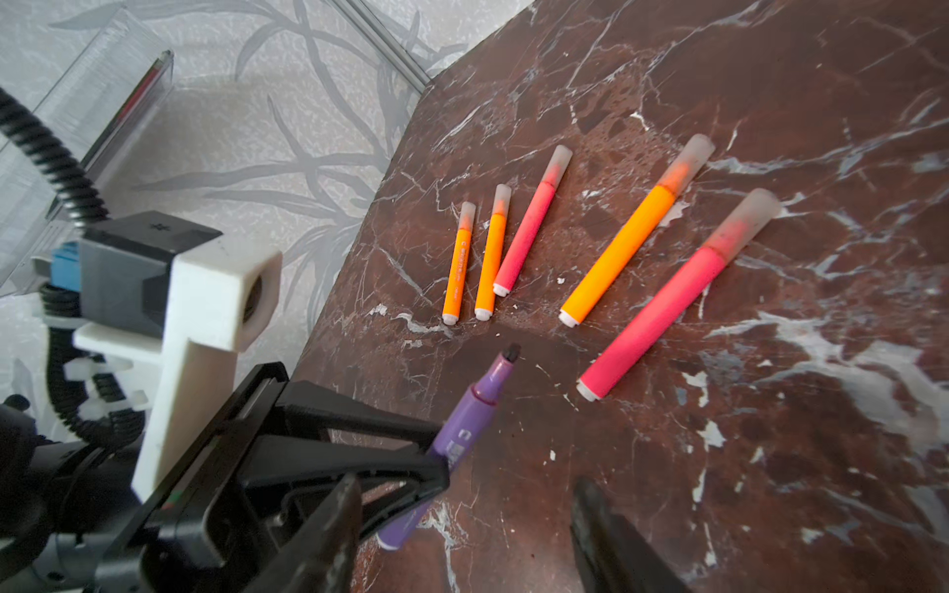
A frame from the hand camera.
Would the translucent pen cap at pixel (759, 206) need a longer hook than the pale pinkish pen cap at pixel (466, 219) to pull it in to the camera?

no

Copying the photo's arrangement of the translucent pen cap at pixel (759, 206) and the pale pinkish pen cap at pixel (466, 219) onto a shelf, which side would the pale pinkish pen cap at pixel (466, 219) occupy, right or left?

left

With the origin at the pale pinkish pen cap at pixel (466, 219) and x increasing to the left in the image, is the translucent pen cap at pixel (759, 206)'s x coordinate positive or negative?

negative

If a function returns true when its first argument is nearer the camera, does `check(the translucent pen cap at pixel (759, 206), the pale pinkish pen cap at pixel (466, 219))` return true?

yes

